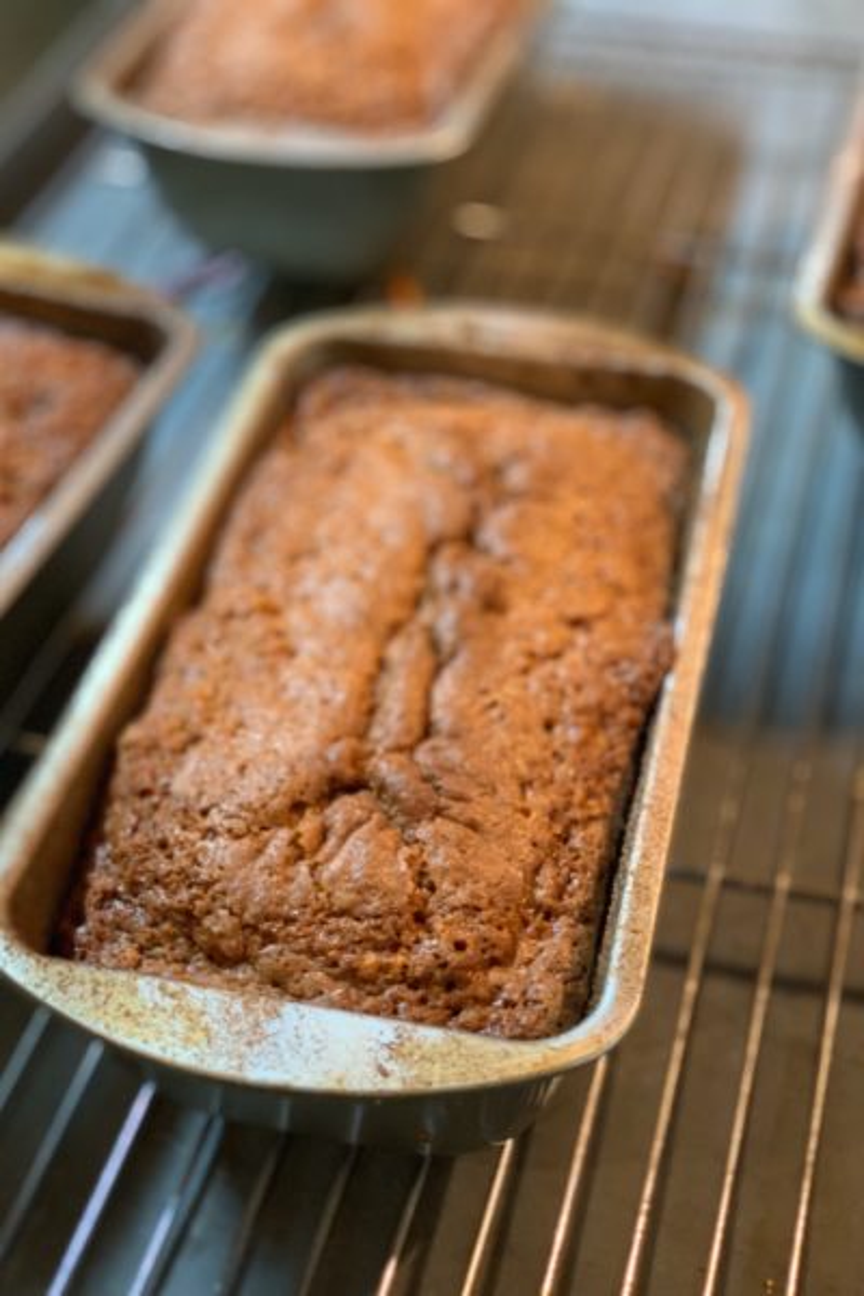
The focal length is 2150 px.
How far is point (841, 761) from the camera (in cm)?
58.7
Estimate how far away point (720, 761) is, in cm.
58.9
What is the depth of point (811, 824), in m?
0.572
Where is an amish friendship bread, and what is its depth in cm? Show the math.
Position in the image: (402, 711)
Opposite edges: (253, 983), (564, 407)
Apparent size = sqrt((564 - 253)^2 + (983 - 407)^2) = 655 px
Actual size: about 15.5 cm
Depth = focal length * actual size / apparent size = 2150 * 15.5 / 655 = 50.9 cm
